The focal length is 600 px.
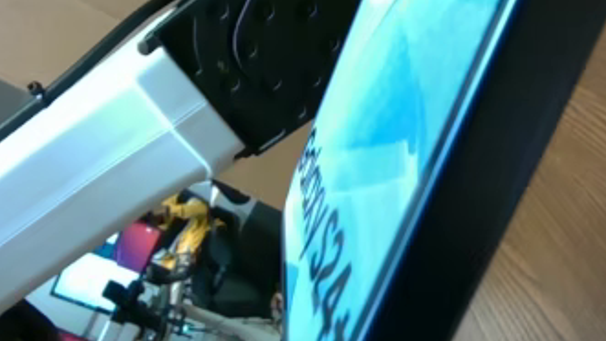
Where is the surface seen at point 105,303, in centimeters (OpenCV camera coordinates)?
(-85.9, 58.1, 267.4)

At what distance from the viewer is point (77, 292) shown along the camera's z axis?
9.249ft

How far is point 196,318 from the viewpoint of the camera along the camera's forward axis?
2898 mm

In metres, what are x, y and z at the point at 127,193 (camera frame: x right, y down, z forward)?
(-0.069, 0.009, 0.240)

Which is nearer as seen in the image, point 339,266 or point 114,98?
point 339,266

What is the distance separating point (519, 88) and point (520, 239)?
1.894ft

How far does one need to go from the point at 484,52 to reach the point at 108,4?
813 millimetres

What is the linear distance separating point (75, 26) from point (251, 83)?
2.173 feet

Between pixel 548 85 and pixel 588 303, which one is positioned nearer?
pixel 548 85

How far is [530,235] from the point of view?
0.57m

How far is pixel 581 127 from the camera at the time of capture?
0.57 m

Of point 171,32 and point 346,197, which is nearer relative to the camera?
point 346,197

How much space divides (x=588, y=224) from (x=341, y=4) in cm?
39.6

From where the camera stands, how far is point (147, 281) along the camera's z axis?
106.47 inches

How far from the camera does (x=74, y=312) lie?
10.069 feet

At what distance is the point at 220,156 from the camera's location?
0.23m

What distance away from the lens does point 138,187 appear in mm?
239

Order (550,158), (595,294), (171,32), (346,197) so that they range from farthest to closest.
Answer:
(550,158) → (595,294) → (171,32) → (346,197)

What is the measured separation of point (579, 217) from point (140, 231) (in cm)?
270.6

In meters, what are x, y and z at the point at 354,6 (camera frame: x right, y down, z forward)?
(0.017, -0.055, 0.197)

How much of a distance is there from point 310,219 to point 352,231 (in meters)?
0.02

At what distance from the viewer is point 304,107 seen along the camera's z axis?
0.700 feet

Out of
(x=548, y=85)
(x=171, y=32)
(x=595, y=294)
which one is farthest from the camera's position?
(x=595, y=294)
